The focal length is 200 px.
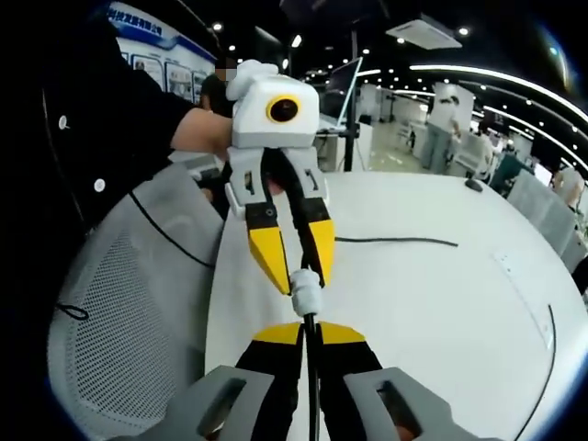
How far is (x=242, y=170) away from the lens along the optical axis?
6.01 inches

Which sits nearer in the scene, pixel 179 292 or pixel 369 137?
pixel 179 292

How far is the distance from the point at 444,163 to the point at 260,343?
410.6 centimetres

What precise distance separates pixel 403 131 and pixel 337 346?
531.1 centimetres

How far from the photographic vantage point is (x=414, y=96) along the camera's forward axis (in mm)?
3674

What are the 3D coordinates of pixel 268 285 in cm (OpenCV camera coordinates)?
(-4.7, 8.2, 26.7)

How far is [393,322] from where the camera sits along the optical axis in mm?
213

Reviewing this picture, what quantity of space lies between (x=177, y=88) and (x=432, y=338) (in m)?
3.392

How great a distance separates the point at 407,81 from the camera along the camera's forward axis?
3.583 metres

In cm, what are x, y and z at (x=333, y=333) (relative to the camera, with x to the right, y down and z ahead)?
(1.6, 5.4, 8.8)

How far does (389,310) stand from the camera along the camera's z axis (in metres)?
0.227

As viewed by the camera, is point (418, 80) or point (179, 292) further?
point (418, 80)

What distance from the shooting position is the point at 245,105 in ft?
0.400

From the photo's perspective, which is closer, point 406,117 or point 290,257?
point 290,257

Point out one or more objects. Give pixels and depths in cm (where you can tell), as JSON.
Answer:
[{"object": "gland", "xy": [305, 292], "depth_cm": 12.2}, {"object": "black cable", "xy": [312, 380]}]

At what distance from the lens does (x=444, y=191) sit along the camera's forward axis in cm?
54.0

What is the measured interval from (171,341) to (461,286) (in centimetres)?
44.5

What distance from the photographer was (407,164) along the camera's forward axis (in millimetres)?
3210
